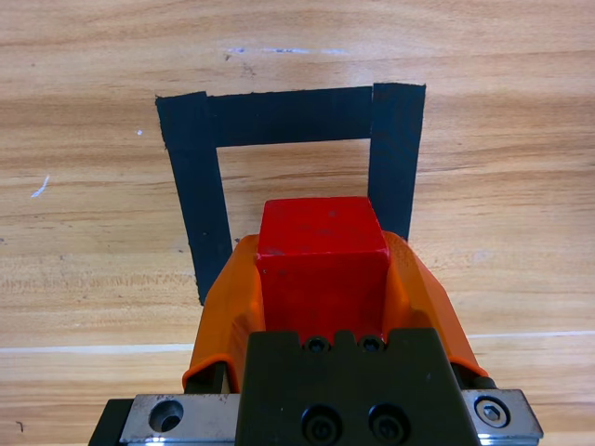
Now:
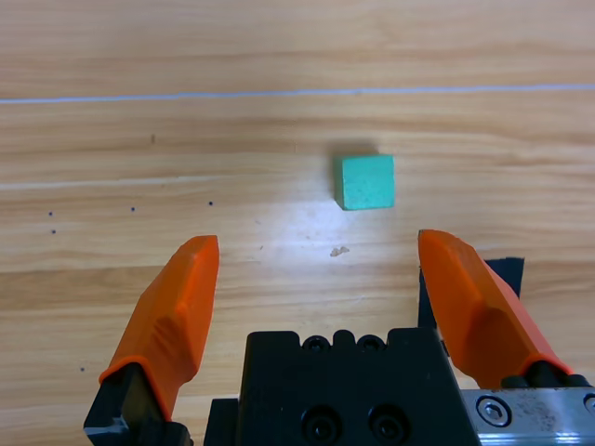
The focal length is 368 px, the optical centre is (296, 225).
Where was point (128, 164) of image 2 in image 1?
out of view
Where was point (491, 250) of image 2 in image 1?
[334, 62]
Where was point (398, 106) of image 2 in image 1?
out of view
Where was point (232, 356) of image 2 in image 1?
out of view
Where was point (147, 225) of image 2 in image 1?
out of view
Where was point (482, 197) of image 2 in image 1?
out of view
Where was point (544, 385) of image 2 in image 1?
on the gripper
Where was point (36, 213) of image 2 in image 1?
out of view
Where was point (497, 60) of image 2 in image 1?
out of view
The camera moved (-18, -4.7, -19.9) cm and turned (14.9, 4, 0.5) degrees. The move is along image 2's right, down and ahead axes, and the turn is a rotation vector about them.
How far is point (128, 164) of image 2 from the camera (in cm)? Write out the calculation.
Match in image 1: out of view, so can't triangulate
Depth by eye ≈ 30.5 cm
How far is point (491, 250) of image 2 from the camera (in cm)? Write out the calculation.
Match in image 1: (334, 62)
Lens distortion: small
Without the rotation = (334, 62) rotated by (-14.9, -4, -0.5) degrees = (305, 167)
Disparity in x = 305 − 491 = -186 px
Pixels from centre = 305 − 296 = 9 px
Depth = (focal length × move right − pixels from centre × move ahead) ÷ disparity = (368 × (-18) − 9 × (-19.9)) ÷ (-186) = (-6624 − (-179.1)) ÷ (-186) = -6444.9 ÷ (-186) = 34.6 cm
